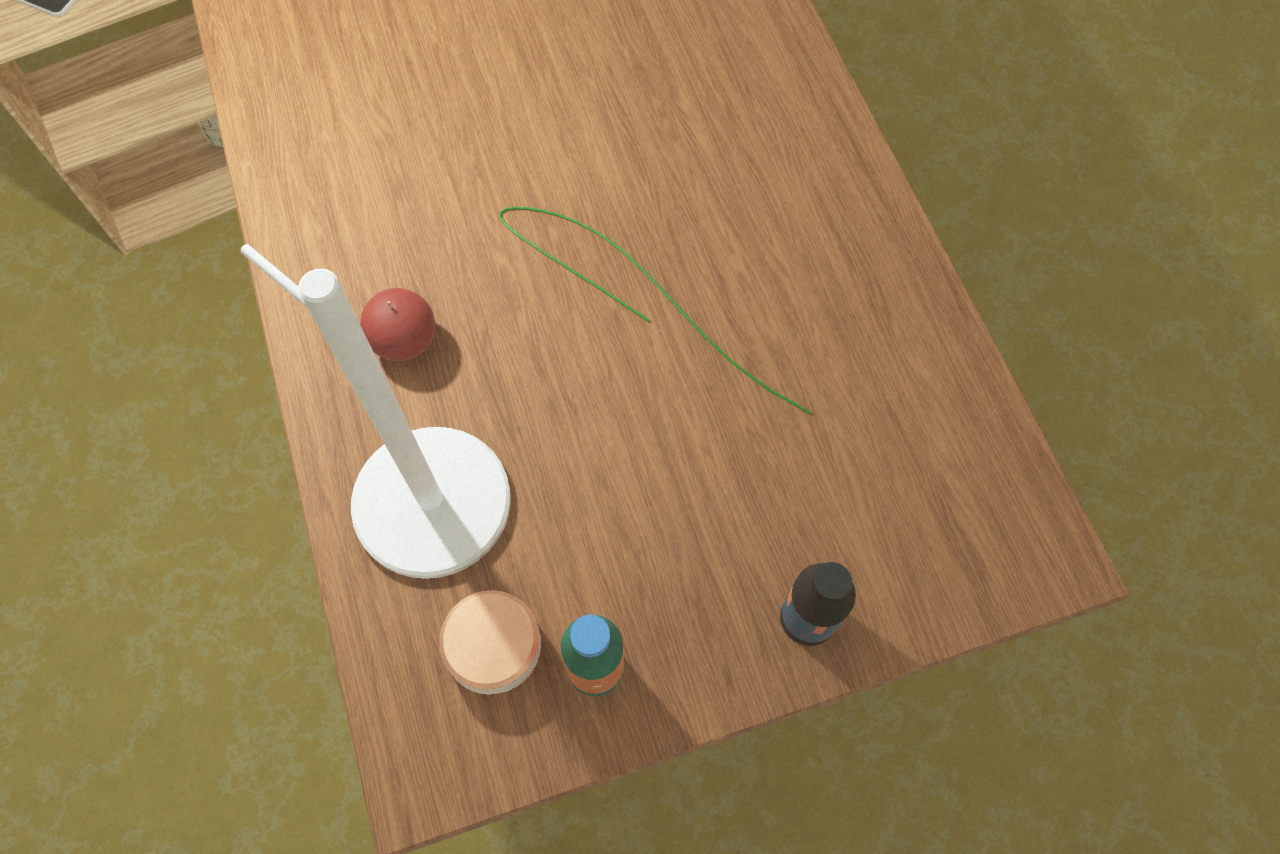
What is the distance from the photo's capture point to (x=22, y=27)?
1.468m

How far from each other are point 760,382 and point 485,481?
11.20 inches

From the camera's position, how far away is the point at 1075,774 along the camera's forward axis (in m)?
1.514

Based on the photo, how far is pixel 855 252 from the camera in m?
1.084

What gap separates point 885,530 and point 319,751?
97.1cm

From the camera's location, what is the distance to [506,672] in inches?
34.32

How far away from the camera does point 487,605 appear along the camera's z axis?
2.935ft

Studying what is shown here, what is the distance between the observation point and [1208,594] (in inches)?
63.95

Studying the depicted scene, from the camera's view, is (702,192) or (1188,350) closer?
(702,192)

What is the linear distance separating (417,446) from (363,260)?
31.8 centimetres

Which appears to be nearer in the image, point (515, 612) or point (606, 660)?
point (606, 660)

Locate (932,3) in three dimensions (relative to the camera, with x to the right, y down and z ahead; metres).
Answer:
(0.599, -0.868, 2.120)

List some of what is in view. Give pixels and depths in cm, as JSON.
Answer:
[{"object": "can", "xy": [490, 642], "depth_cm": 88.2}]

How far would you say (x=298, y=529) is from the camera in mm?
1656

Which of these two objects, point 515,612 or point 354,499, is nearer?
point 515,612

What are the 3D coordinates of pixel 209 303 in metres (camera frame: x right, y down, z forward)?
(-0.758, -0.218, 1.823)

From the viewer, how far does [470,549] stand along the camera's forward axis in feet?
3.073

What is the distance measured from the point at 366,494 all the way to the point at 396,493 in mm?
28
